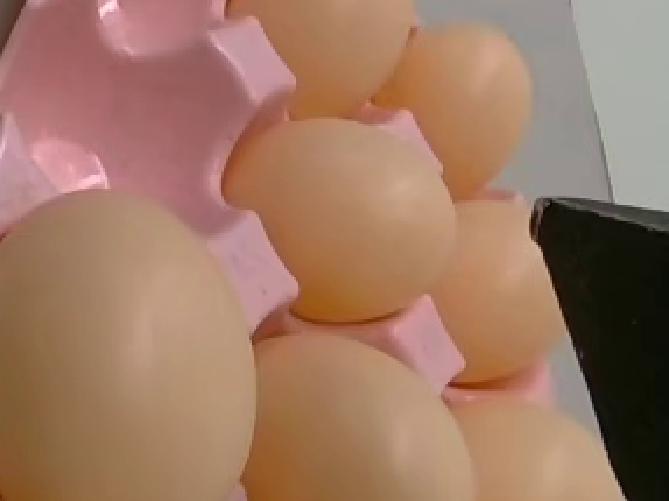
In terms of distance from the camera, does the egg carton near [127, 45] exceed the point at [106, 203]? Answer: Yes.
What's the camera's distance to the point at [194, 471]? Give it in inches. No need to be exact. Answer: 5 in.
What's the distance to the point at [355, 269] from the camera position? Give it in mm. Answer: 165 mm.
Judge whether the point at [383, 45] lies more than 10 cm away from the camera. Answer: Yes.
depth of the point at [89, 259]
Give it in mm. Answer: 116 mm.
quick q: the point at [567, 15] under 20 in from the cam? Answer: Yes.
